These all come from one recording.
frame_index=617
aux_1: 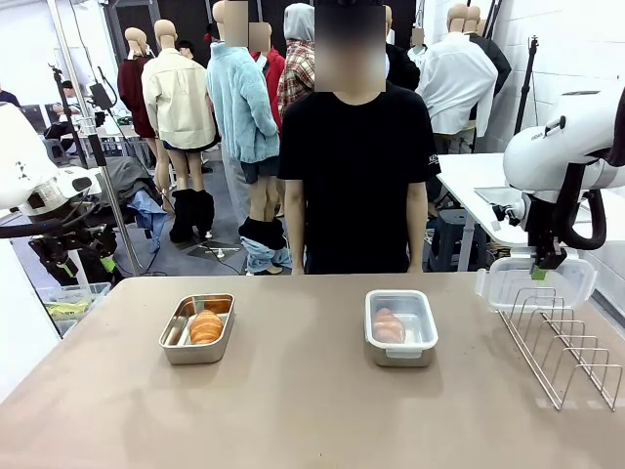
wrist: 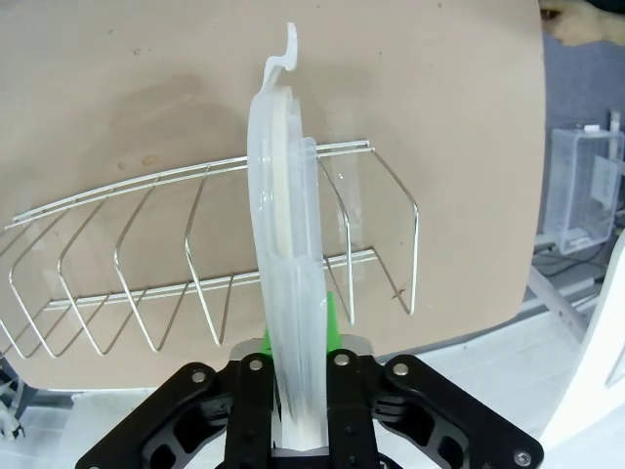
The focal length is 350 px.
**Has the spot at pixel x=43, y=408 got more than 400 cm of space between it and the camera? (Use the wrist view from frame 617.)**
no

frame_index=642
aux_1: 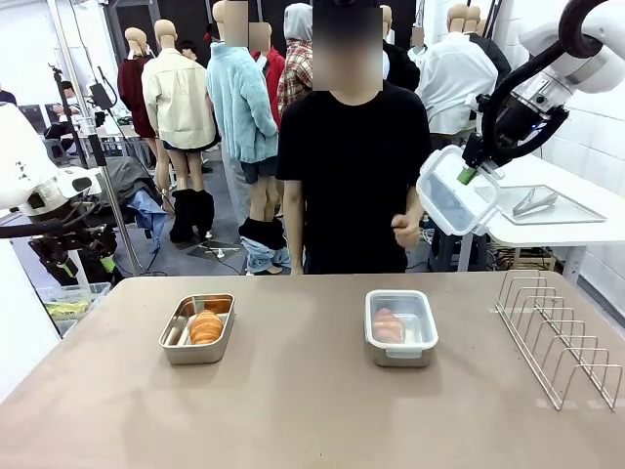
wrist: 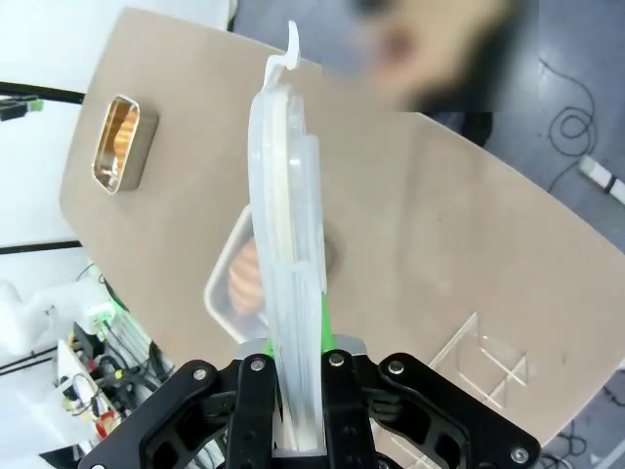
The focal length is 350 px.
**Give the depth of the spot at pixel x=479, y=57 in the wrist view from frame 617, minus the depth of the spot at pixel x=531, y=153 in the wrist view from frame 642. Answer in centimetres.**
-93.9 cm

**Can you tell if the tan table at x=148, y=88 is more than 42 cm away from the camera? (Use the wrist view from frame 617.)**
no

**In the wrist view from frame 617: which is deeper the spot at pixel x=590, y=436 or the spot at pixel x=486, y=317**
the spot at pixel x=590, y=436

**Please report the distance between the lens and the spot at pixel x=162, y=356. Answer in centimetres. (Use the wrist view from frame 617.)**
30.5 cm

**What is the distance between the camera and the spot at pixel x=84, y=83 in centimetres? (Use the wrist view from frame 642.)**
119.4 cm

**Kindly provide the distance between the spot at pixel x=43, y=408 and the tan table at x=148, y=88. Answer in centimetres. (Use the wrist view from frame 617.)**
237.7 cm

